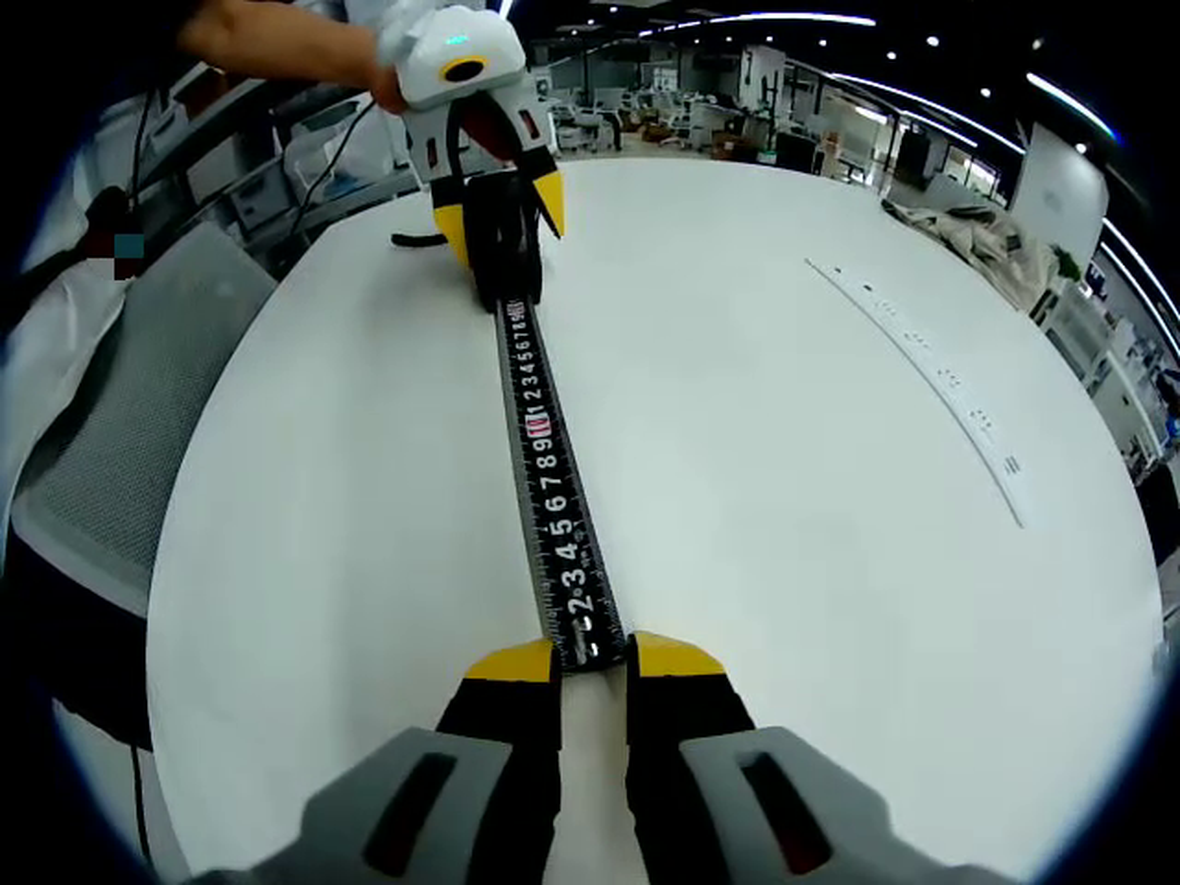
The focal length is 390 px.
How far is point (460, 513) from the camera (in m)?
0.158
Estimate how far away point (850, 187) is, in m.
0.596
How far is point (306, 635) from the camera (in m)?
0.122
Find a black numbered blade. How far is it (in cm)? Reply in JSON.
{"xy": [572, 585], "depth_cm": 12.5}
